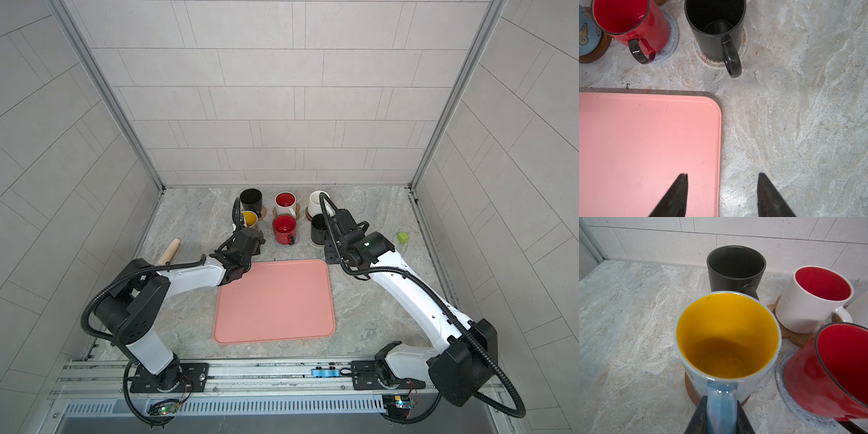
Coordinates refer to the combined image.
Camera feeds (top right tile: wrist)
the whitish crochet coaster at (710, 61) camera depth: 28.9 centimetres.
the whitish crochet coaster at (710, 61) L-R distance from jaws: Left: 1.5 centimetres.
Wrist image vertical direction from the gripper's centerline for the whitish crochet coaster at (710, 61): Up.
